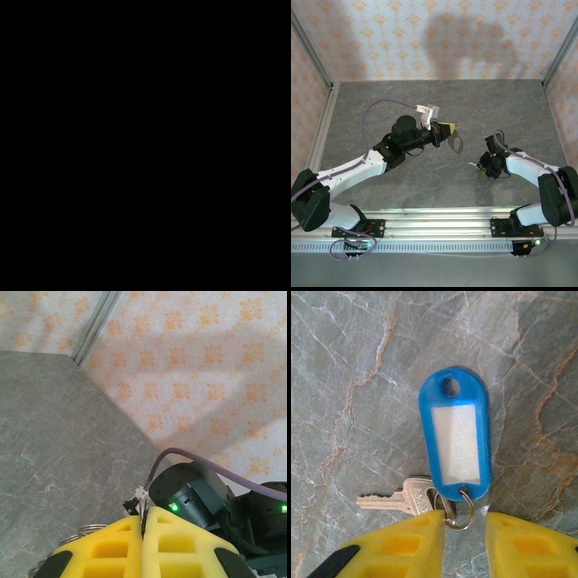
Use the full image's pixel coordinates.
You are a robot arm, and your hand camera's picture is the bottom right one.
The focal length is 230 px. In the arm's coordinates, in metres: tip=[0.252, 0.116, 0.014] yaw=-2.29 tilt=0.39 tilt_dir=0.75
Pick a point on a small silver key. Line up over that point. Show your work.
Small silver key: pixel (392, 500)
Spot straight below the gripper: (467, 519)
Offset right in the image ≈ -0.035 m
Offset up in the image ≈ 0.000 m
Image right, in the arm's axes = (cos(yaw), sin(yaw)) = (cos(-2.29), sin(-2.29)) = (-0.659, -0.752)
Image up, in the arm's axes = (-sin(yaw), cos(yaw)) = (0.752, -0.659)
Move = offset right × image right + offset up × image up = -0.035 × (-0.659, -0.752) + 0.000 × (0.752, -0.659) = (0.023, 0.026) m
New position = tip + move = (0.252, 0.116) + (0.023, 0.026) = (0.275, 0.142) m
Distance to move = √(0.023² + 0.026²) = 0.035 m
Lined up before moving (within 0.02 m)? 0.035 ≥ 0.02, so no
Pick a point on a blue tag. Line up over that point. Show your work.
Blue tag: pixel (455, 434)
Spot straight below the gripper: (467, 519)
Offset right in the image ≈ -0.004 m
Offset up in the image ≈ 0.038 m
Image right, in the arm's axes = (cos(yaw), sin(yaw)) = (cos(-2.29), sin(-2.29)) = (-0.659, -0.752)
Image up, in the arm's axes = (-sin(yaw), cos(yaw)) = (0.752, -0.659)
Move = offset right × image right + offset up × image up = -0.004 × (-0.659, -0.752) + 0.038 × (0.752, -0.659) = (0.031, -0.022) m
New position = tip + move = (0.252, 0.116) + (0.031, -0.022) = (0.283, 0.094) m
Distance to move = √(0.031² + (-0.022)²) = 0.038 m
Lined up before moving (within 0.02 m)? 0.038 ≥ 0.02, so no
